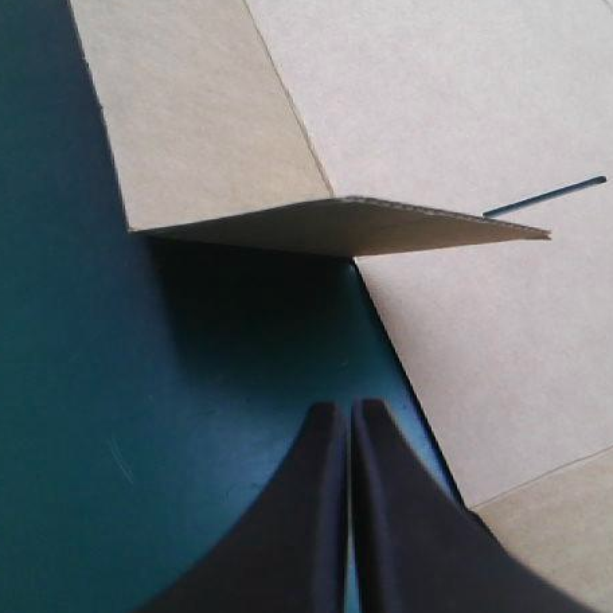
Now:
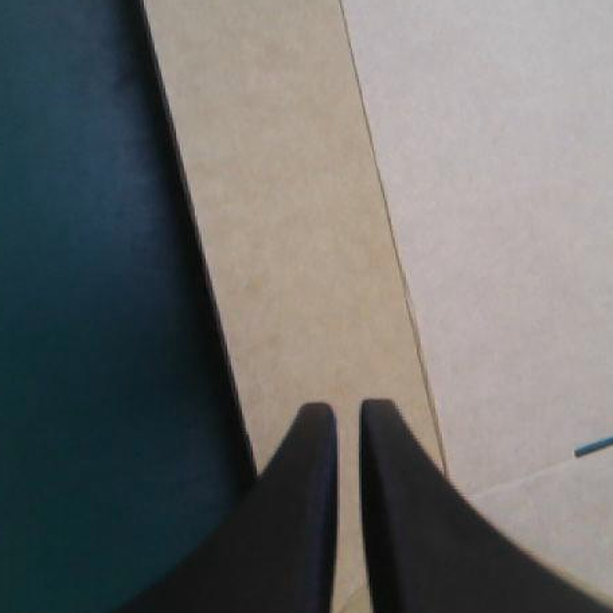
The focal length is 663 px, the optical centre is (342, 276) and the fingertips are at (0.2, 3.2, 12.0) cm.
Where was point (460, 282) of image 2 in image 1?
[341, 95]
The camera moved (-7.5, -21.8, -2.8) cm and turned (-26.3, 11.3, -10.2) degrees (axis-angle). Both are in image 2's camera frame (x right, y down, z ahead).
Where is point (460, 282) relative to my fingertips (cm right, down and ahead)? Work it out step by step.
Same point in image 1: (341, 95)
Lens distortion: small
Without the rotation = (341, 95) rotated by (26.3, -11.3, 10.2) degrees = (263, -329)
Disparity in y = -329 - 282 = -611 px
Pixels from centre = -329 - 276 = -605 px
Depth = (focal length * move down - pixels from centre * move ahead) / disparity = (663 * (-21.8) - (-605) * (-2.8)) / (-611) = (-14453.4 - 1694) / (-611) = -16147.4 / (-611) = 26.4 cm
Right of the camera = (x - centre x) * depth / focal length = (460 - 342) * 26.4 / 663 = 4.7 cm
Down from the camera = (y - centre y) * depth / focal length = (282 - 276) * 26.4 / 663 = 0.2 cm
Offset = (right, down, depth) - fingertips = (4.7, 0.2, 26.4) - (0.2, 3.2, 12.0) = (4.5, -3.0, 14.4) cm
Between the fingers? no
